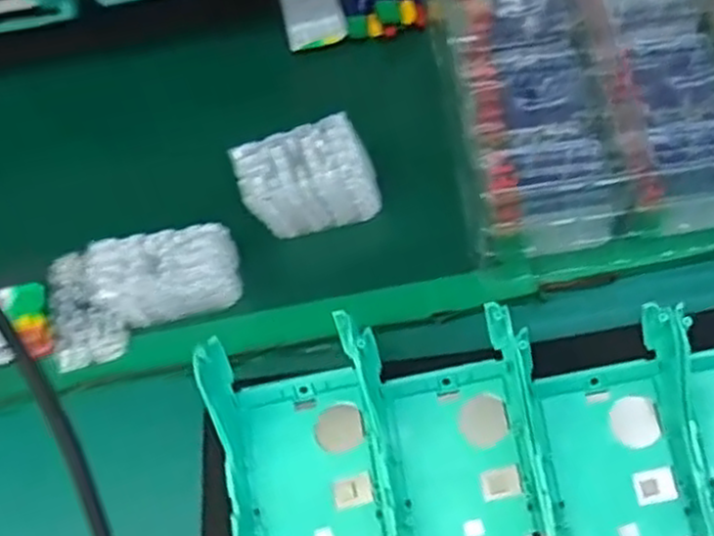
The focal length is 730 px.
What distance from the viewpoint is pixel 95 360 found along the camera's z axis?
435mm

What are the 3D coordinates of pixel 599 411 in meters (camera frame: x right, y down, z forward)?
(0.128, 0.076, 0.366)

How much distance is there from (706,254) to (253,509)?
0.289 metres

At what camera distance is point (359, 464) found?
387mm

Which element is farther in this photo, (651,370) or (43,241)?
(43,241)

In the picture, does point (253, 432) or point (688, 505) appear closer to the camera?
point (688, 505)

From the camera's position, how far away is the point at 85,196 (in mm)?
666

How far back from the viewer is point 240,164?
1.375 feet

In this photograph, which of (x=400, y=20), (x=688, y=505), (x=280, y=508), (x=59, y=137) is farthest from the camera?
(x=59, y=137)

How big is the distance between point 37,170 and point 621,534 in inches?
20.56

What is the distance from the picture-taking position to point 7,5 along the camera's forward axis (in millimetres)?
544

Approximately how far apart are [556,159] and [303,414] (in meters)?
0.200

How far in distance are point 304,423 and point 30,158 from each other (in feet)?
1.186

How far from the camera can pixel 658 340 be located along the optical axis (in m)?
0.355

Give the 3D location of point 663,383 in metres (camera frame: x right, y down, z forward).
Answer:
(0.160, 0.061, 0.355)

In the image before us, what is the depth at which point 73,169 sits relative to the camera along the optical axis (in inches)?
25.86

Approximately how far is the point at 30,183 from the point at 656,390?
0.510 meters

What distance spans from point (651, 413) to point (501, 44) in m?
0.241

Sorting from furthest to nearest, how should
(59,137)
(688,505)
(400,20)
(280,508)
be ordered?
(59,137) > (400,20) > (280,508) > (688,505)

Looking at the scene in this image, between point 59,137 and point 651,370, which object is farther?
point 59,137

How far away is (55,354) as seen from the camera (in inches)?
17.16

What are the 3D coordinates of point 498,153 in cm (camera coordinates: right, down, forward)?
(8.4, -6.5, 42.0)

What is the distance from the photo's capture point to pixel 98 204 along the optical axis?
26.48 inches
